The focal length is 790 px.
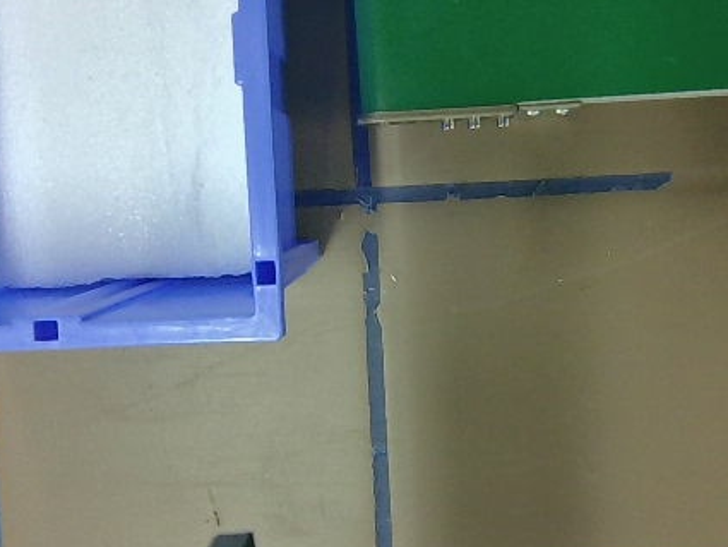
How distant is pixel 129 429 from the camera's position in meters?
0.497

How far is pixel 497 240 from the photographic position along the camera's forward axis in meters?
0.473

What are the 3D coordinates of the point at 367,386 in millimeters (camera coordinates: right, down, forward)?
(2, 69, 486)

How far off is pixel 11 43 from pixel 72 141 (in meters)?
0.061

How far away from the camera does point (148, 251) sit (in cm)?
45.2

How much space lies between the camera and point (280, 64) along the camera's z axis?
43.7 centimetres

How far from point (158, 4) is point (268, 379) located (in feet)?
0.730

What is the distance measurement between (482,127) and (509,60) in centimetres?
7.6

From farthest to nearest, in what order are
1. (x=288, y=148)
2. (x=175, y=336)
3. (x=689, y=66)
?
(x=288, y=148) → (x=689, y=66) → (x=175, y=336)

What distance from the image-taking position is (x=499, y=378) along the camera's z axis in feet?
1.578

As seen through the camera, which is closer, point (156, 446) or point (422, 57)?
point (422, 57)

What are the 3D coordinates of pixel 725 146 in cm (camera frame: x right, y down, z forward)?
(21.6, -7.6, 45.9)

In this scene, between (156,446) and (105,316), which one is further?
(156,446)

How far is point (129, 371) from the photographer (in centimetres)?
49.3

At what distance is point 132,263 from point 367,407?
0.526 ft

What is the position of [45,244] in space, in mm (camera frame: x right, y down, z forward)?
(-174, -16, 453)

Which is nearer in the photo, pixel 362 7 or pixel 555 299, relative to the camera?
pixel 362 7

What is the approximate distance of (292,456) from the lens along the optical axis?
49.3cm

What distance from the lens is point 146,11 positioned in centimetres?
44.0

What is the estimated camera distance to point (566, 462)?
0.484 m

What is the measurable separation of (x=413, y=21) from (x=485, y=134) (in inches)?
3.83

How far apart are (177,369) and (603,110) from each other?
29.9 cm

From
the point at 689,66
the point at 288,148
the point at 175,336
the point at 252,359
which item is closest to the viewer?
the point at 175,336
